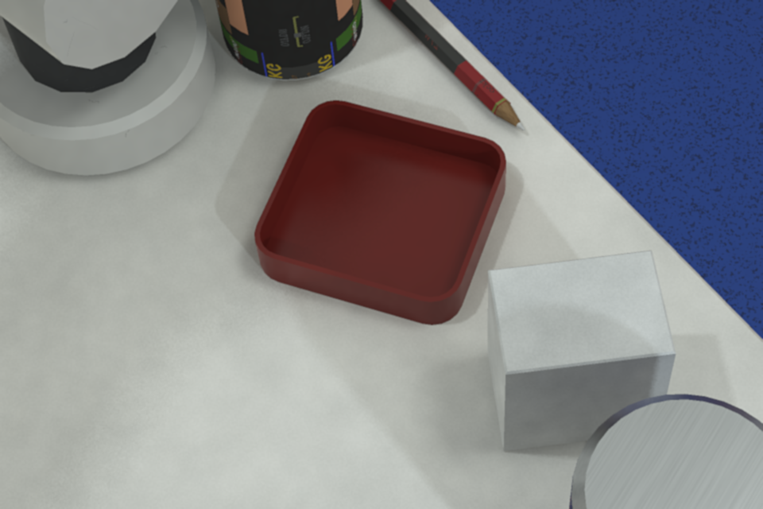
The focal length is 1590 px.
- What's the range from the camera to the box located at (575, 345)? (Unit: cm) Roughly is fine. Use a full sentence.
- The distance between the lens and the box located at (575, 345) is 58 cm.
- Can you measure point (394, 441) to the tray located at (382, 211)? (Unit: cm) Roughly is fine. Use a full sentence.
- Point (394, 441) and the tray located at (382, 211) sit about 11 cm from each other.
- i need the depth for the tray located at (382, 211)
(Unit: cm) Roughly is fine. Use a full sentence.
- In this image, the depth of the tray located at (382, 211) is roughly 69 cm.
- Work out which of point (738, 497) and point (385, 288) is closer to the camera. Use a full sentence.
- Point (738, 497) and point (385, 288) differ in depth, and the closer of them is point (738, 497).
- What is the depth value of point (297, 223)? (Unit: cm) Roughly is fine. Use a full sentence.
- The distance between the lens and point (297, 223) is 69 cm.
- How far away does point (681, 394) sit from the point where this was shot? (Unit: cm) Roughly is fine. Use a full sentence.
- Measured from the camera, point (681, 394) is 52 cm away.
